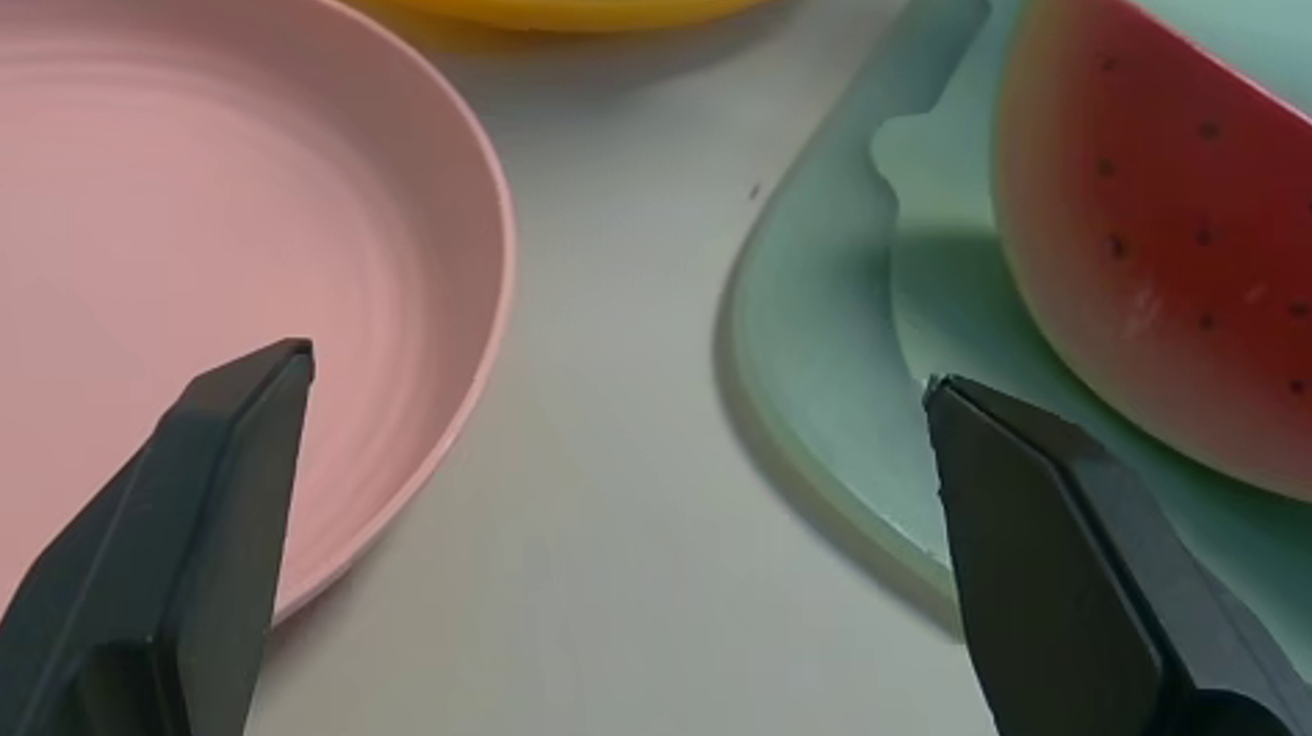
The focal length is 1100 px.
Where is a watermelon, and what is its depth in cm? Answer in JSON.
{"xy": [1208, 250], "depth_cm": 19.8}
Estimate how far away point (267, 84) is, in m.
0.266
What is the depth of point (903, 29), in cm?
32.1
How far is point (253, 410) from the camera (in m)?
0.106
